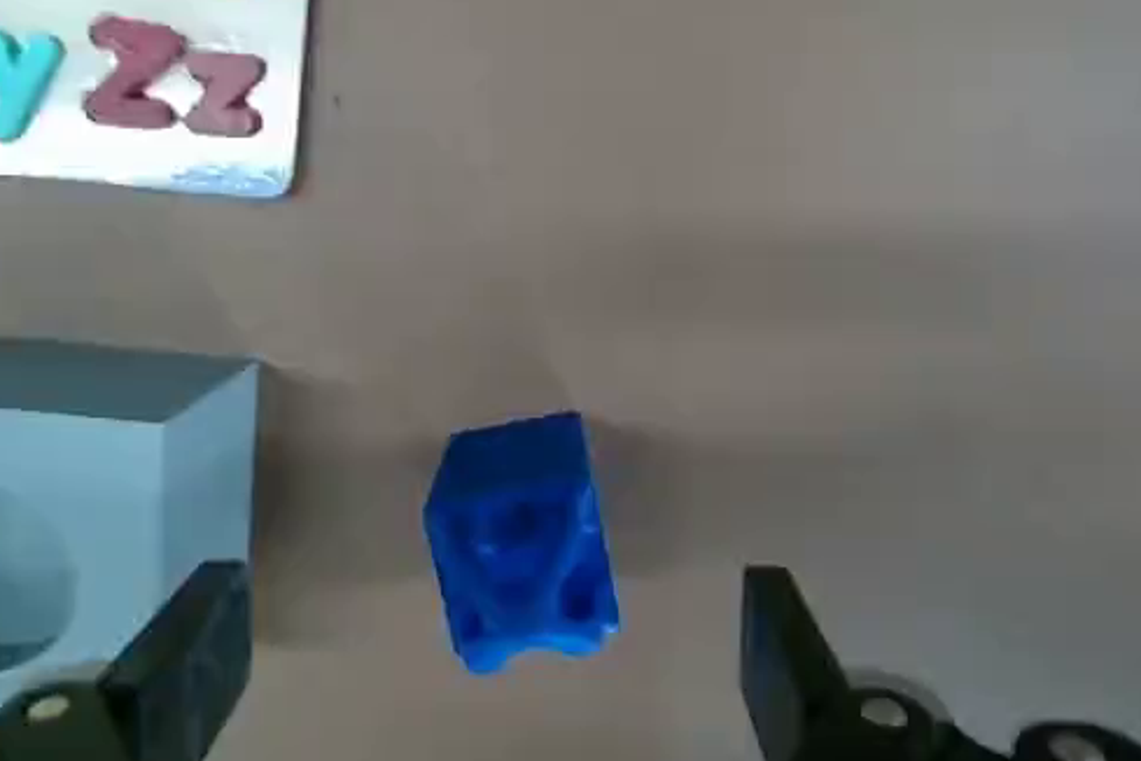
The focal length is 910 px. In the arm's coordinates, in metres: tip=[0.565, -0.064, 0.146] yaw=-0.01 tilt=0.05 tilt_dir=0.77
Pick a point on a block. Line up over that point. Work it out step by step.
Block: pixel (12, 498)
Where the gripper would land: (514, 402)
Gap right in the image ≈ -0.129 m
Gap up in the image ≈ -0.009 m
Image right, in the arm's axes = (cos(yaw), sin(yaw)) = (cos(-0.01), sin(-0.01)) = (1.000, -0.010)
Image up, in the arm's axes = (-sin(yaw), cos(yaw)) = (0.010, 1.000)
Move = gap right × image right + gap up × image up = -0.129 × (1.000, -0.010) + (-0.009) × (0.010, 1.000) = (-0.129, -0.008) m
Goal = tip + move = (0.565, -0.064) + (-0.129, -0.008) = (0.436, -0.072) m
Length of the move = √((-0.129)² + (-0.008)²) = 0.129 m
Lined up to begin with (within 0.02 m)? 0.129 ≥ 0.02, so no
